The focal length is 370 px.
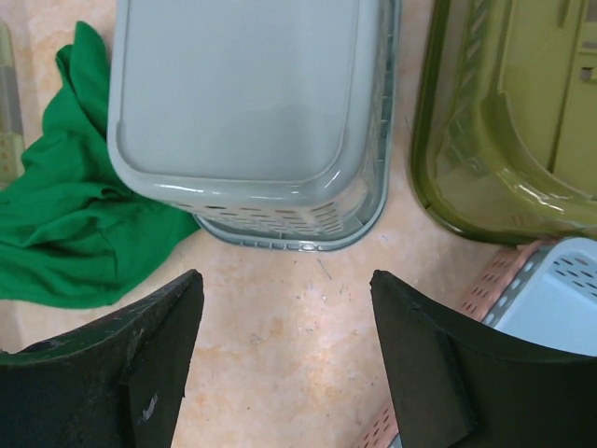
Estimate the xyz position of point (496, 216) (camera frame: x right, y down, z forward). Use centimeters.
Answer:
(13.6, -0.8, 24.9)

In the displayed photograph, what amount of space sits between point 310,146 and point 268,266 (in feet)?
0.655

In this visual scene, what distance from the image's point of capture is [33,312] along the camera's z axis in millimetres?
414

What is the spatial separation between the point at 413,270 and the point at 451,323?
269 millimetres

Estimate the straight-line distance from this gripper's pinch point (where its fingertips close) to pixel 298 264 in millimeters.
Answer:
218

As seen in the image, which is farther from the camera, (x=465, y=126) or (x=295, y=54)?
(x=465, y=126)

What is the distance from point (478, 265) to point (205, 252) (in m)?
0.269

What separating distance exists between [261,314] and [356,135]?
235mm

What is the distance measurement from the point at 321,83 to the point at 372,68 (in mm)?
29

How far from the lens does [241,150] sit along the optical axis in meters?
0.199

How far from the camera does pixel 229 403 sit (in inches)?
14.71

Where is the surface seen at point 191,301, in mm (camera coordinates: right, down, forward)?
(-38, 26, 129)

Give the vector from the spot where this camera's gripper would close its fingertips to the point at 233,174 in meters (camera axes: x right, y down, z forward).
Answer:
(-0.032, -0.049, 0.050)

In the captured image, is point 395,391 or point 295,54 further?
point 295,54

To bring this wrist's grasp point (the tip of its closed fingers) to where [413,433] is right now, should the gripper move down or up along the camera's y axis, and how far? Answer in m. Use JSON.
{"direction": "down", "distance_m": 0.036}

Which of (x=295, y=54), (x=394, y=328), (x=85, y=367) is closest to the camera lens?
(x=85, y=367)

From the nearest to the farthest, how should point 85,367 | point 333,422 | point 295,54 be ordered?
1. point 85,367
2. point 295,54
3. point 333,422

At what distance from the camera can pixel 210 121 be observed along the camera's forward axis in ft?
0.664

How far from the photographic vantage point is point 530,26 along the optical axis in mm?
198

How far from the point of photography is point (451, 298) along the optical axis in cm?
34.2

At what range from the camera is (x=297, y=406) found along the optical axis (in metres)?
0.363

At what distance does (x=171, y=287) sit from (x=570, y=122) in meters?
0.216

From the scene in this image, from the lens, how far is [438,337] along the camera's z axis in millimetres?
83

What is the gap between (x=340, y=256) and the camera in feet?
1.181

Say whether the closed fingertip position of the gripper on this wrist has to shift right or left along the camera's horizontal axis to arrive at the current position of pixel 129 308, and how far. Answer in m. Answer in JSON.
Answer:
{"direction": "left", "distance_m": 0.043}

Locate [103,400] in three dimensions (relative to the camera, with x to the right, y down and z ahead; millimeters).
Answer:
(-37, 33, 69)

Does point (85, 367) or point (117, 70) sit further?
point (117, 70)
